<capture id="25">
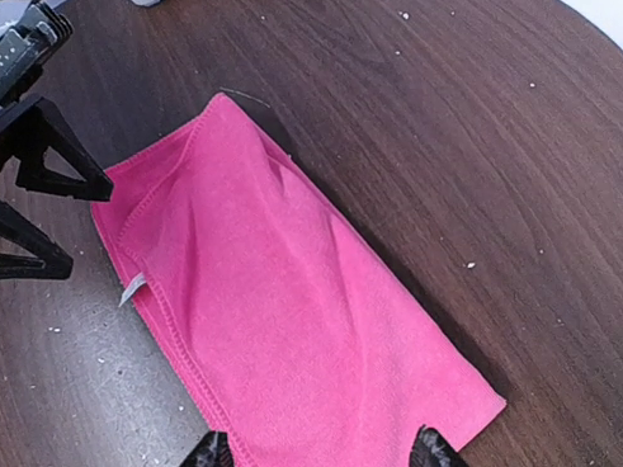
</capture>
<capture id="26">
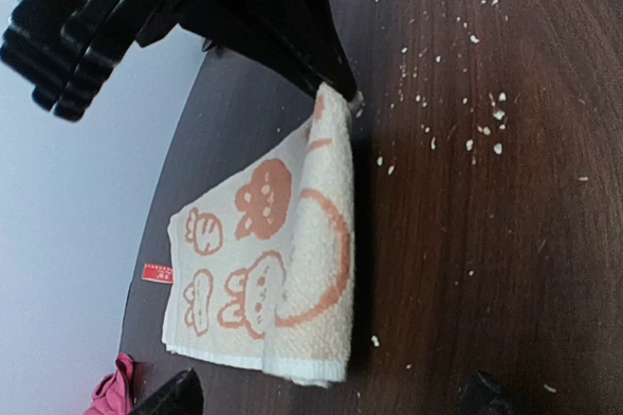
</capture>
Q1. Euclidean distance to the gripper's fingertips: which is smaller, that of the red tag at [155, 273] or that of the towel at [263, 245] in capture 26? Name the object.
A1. the towel

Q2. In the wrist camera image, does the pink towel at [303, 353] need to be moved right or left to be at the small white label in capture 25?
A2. left

